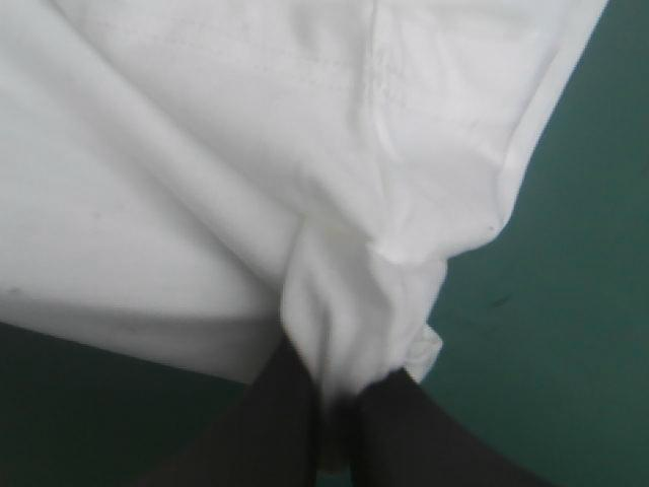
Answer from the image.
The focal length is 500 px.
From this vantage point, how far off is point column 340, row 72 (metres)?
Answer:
It's 0.158 metres away.
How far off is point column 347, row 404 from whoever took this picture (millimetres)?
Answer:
Close to 98 millimetres.
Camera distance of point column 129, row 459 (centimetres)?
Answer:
It's 18.5 centimetres away.
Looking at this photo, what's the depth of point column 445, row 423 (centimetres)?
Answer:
It's roughly 7.5 centimetres from the lens.
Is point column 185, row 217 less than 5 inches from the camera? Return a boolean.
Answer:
false
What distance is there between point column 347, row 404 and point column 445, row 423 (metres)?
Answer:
Just about 0.027 metres.
